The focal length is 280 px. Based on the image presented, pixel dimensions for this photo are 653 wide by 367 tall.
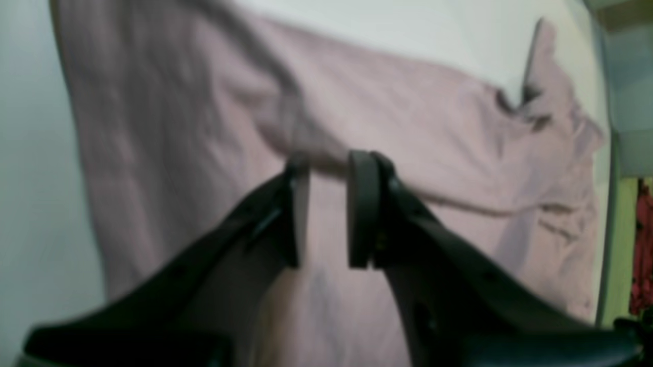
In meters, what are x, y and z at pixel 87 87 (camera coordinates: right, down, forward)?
(-0.107, -0.043, 0.125)

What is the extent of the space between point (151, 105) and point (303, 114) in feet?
0.274

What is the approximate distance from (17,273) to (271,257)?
102 mm

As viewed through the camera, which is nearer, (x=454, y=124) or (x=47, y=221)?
(x=47, y=221)

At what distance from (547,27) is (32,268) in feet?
1.963

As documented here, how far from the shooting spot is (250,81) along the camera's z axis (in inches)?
6.50

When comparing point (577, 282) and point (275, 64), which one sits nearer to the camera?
point (275, 64)

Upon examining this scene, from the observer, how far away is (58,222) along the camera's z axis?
0.114m

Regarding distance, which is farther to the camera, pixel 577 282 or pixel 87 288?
pixel 577 282

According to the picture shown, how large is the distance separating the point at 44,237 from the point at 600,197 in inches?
29.44

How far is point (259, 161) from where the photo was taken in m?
0.163

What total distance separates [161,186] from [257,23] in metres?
0.111

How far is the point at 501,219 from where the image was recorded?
30.0 cm

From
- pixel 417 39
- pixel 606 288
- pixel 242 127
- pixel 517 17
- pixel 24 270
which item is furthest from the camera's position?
pixel 606 288

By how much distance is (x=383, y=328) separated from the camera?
20.1cm

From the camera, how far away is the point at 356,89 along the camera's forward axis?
20.7 centimetres

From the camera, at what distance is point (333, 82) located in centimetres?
19.6

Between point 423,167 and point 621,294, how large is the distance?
67.5 cm

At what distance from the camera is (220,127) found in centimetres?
15.3

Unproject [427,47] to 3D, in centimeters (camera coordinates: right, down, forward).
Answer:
(9.3, -12.5, 25.4)

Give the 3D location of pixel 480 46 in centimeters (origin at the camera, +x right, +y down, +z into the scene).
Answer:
(17.0, -15.1, 30.4)

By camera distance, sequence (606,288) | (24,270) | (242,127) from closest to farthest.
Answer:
(24,270) → (242,127) → (606,288)

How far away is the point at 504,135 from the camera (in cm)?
31.3
